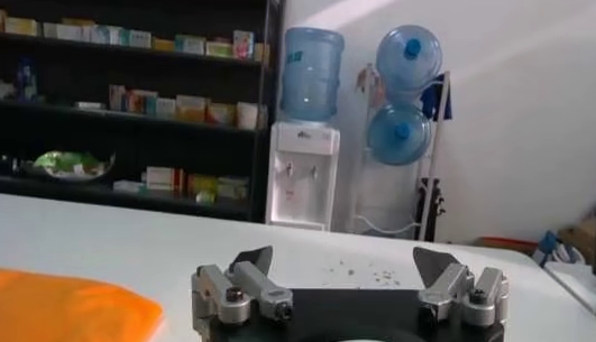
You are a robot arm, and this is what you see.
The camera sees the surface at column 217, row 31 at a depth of 186 centimeters.
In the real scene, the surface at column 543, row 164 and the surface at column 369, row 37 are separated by 112 centimeters, point to point.
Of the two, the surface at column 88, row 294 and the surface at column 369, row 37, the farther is the surface at column 369, row 37.
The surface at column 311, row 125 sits 165 centimeters from the camera.
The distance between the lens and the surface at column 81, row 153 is 208 centimeters.
